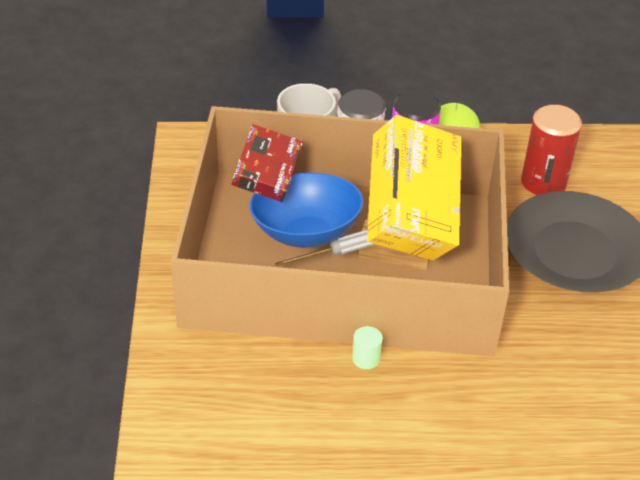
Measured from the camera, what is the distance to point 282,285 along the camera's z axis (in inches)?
52.88

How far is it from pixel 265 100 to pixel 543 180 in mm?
1550

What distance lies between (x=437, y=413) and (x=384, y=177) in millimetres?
292

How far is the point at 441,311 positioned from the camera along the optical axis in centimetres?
134.9

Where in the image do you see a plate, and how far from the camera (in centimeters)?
(576, 241), 154.2 centimeters

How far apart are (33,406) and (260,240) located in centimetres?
97.6

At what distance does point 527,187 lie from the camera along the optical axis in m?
1.610

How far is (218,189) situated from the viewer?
1.599 metres

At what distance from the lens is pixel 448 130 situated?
1.528 m

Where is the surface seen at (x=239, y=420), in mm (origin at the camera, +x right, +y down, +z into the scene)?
(-94, 212, 1318)

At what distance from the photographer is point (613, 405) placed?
1.349 m

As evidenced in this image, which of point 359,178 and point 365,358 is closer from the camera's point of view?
point 365,358

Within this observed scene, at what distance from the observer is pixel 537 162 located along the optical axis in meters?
1.569

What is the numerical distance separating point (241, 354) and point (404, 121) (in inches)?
13.87

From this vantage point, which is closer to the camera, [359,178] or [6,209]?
[359,178]

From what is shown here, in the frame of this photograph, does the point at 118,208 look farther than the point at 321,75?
No

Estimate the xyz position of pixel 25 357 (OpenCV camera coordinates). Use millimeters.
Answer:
(-624, 249, 2383)

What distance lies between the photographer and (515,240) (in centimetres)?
152.1
